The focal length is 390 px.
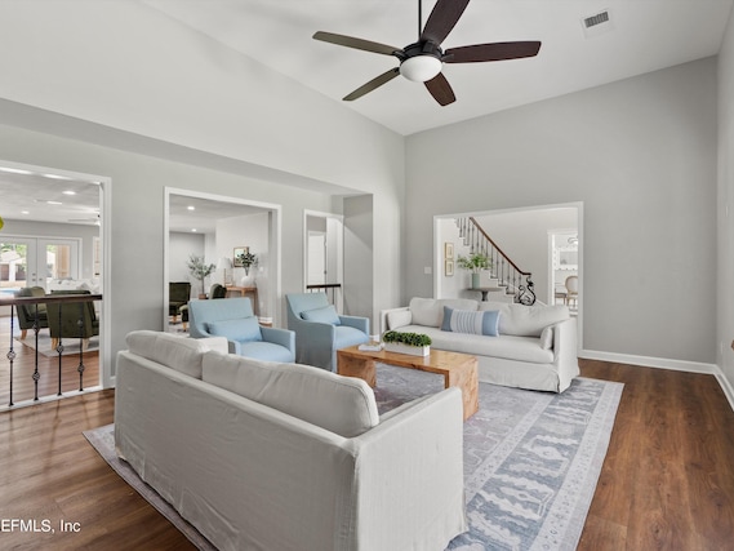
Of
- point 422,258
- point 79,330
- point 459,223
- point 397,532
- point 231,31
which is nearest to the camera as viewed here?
point 397,532

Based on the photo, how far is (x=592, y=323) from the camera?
5.24 metres

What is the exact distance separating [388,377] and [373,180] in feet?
10.8

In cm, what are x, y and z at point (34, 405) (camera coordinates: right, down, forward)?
(-293, 115, 331)

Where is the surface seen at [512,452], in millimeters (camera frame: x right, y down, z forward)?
(947, 1155, 2592)

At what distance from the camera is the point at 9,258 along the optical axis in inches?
391

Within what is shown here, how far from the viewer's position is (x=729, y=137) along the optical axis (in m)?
3.69

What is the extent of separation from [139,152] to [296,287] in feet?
9.10

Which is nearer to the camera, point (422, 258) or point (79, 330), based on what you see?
point (79, 330)

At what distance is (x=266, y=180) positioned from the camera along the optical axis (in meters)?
5.33

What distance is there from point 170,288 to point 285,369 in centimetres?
711

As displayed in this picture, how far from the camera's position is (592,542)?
177cm

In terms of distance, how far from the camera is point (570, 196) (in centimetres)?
537

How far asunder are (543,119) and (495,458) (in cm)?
483

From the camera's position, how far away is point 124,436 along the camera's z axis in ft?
7.60

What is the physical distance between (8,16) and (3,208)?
7.65m

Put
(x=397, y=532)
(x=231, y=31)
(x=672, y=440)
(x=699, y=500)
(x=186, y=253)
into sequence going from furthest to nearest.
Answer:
(x=186, y=253) → (x=231, y=31) → (x=672, y=440) → (x=699, y=500) → (x=397, y=532)

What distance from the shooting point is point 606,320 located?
16.9 feet

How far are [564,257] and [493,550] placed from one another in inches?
397

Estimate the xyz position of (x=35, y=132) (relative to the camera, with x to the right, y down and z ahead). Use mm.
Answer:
(-2980, -1285, 3379)

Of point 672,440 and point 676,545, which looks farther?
point 672,440

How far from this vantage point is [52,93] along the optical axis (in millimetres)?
2876
